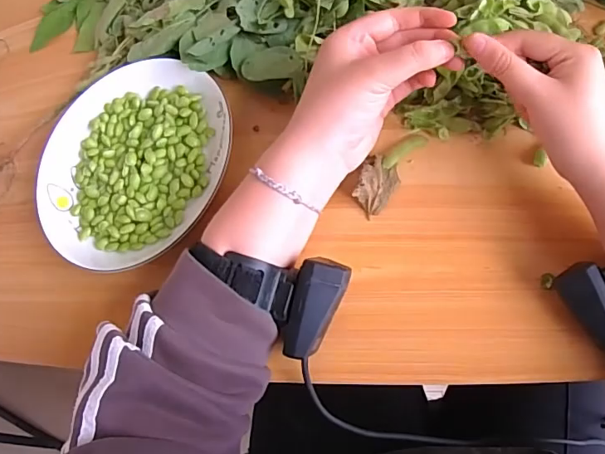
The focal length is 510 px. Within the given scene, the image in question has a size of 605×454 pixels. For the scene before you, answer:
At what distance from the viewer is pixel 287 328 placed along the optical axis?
1.127 ft

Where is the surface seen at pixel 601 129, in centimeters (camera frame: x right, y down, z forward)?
(19.1, -6.9, 28.9)

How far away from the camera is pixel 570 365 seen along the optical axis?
0.327 m

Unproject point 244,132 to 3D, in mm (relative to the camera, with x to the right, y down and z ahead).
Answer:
(-52, -84, 447)

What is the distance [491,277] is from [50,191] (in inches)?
15.79

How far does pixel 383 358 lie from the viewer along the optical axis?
0.355 metres

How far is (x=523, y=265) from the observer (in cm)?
36.3

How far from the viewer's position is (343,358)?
364 millimetres

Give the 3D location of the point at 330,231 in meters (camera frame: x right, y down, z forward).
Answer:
(0.022, 0.004, 0.403)

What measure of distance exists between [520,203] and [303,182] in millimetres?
177

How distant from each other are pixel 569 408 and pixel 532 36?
0.380 m

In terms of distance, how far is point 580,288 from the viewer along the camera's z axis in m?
0.317

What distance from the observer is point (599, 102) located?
0.287 metres

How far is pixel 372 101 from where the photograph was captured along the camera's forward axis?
1.064ft

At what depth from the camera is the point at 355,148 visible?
34.5cm

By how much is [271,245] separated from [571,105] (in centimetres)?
21.7
